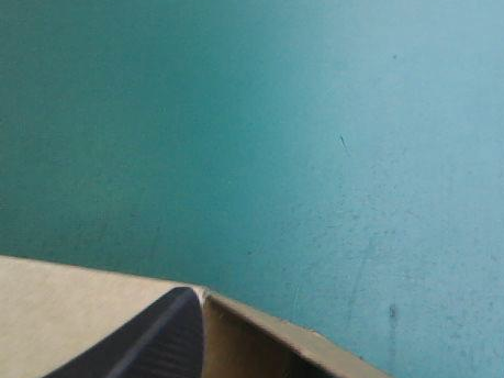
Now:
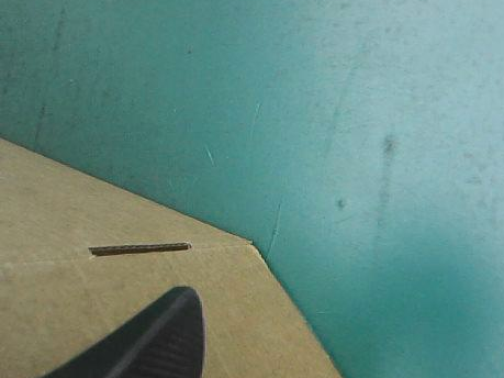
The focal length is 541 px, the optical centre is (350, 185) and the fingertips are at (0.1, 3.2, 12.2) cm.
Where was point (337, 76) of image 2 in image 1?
[353, 265]
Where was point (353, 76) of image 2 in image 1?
[364, 264]
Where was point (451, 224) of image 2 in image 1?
[442, 370]
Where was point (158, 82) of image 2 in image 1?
[227, 276]
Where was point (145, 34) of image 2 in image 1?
[218, 242]
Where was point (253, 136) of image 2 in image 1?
[295, 311]
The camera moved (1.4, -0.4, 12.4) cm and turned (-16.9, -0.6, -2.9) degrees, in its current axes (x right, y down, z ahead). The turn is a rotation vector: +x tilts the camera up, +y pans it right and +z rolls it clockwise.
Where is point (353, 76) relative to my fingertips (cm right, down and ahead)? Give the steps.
Same point in image 1: (364, 264)
Lens distortion: small
Without the rotation = (364, 264) rotated by (16.9, 0.6, 2.9) degrees = (370, 104)
Disparity in y = 104 − 76 = 28 px
Pixels from centre = 104 − 185 = -81 px
Depth = (focal length × move down − pixels from centre × move ahead) ÷ disparity = (541 × (-0.4) − (-81) × 12.4) ÷ 28 = (-216.4 − (-1004.4)) ÷ 28 = 788 ÷ 28 = 28.1 cm
Right of the camera = (x − centre x) × depth ÷ focal length = (353 − 350) × 28.1 ÷ 541 = 0.2 cm
Down from the camera = (y − centre y) × depth ÷ focal length = (76 − 185) × 28.1 ÷ 541 = -5.7 cm
Offset = (right, down, depth) − fingertips = (0.2, -5.7, 28.1) − (0.1, 3.2, 12.2) = (0.1, -8.9, 15.9) cm
Between the fingers? no
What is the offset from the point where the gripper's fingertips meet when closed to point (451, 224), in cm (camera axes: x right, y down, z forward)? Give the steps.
Same point in image 1: (442, 370)
Lens distortion: small, but the shift is too small to rely on once the turn is undone
Estimated depth ≈ 26.4 cm
Right of the camera = (x − centre x) × depth ÷ focal length = (451 − 350) × 26.4 ÷ 541 = 4.9 cm
Down from the camera = (y − centre y) × depth ÷ focal length = (224 − 185) × 26.4 ÷ 541 = 1.9 cm
Offset = (right, down, depth) − fingertips = (4.9, 1.9, 26.4) − (0.1, 3.2, 12.2) = (4.8, -1.3, 14.2) cm
Between the fingers? no
